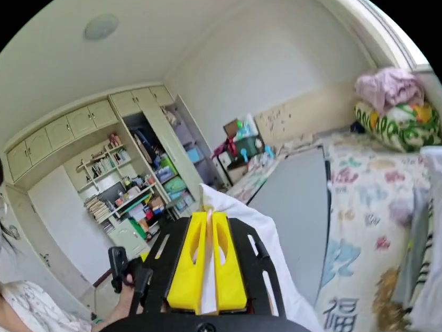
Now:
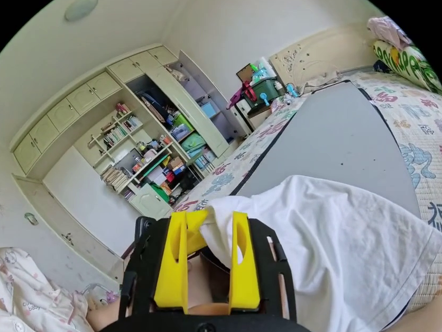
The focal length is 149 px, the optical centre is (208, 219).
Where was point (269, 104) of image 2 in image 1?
[248, 160]
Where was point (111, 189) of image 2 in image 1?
[92, 218]
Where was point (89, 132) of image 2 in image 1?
[79, 155]
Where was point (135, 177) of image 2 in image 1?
[117, 211]
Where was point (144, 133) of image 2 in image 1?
[131, 168]
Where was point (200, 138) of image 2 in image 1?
[181, 182]
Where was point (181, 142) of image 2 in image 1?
[163, 184]
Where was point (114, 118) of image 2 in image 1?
[105, 148]
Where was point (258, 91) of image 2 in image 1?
[240, 147]
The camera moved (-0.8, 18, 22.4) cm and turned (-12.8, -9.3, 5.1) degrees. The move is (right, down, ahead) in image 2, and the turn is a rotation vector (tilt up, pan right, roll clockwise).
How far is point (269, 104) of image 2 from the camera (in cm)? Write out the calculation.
Match in image 1: (248, 160)
Lens distortion: too large to triangulate
Depth by eye ≈ 190.3 cm
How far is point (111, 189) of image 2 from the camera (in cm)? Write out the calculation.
Match in image 1: (92, 218)
Lens distortion: too large to triangulate
Depth by eye ≈ 289.1 cm
